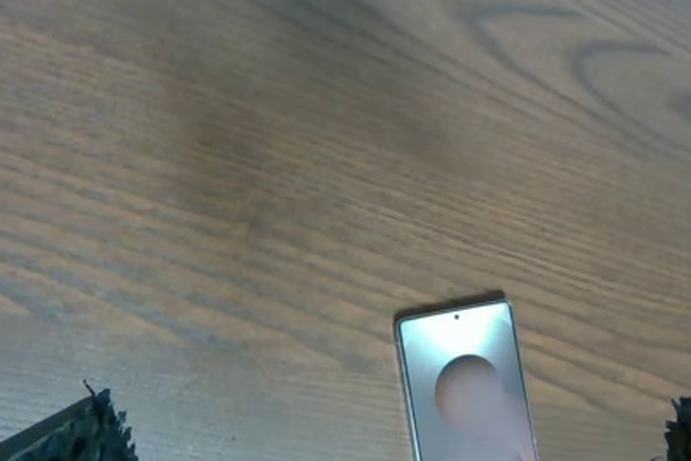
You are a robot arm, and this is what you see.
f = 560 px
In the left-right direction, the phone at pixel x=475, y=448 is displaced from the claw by 0.054 m right.
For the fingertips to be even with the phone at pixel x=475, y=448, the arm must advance 0.175 m.
